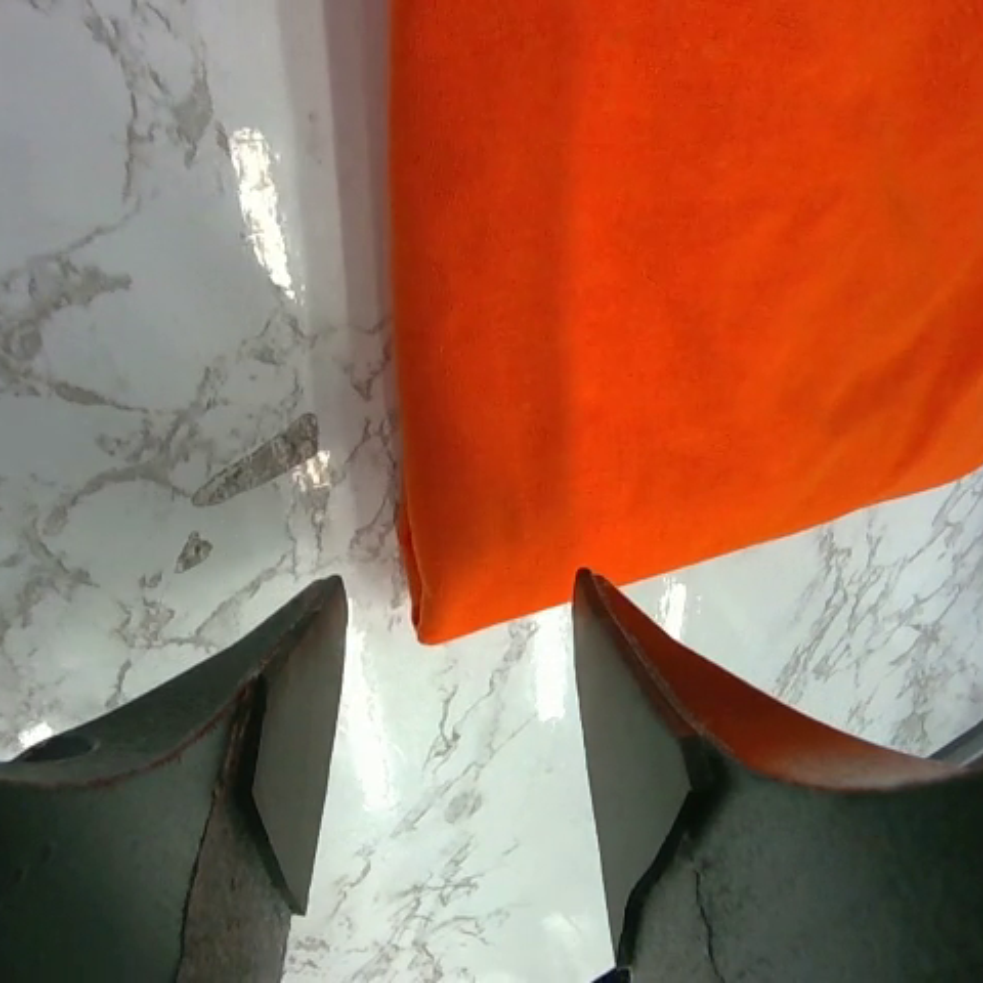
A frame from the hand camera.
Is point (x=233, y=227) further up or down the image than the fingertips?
up
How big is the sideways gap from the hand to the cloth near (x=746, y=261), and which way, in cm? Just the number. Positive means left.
-6.2
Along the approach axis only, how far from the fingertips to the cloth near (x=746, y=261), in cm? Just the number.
6.6
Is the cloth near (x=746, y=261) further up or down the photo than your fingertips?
up
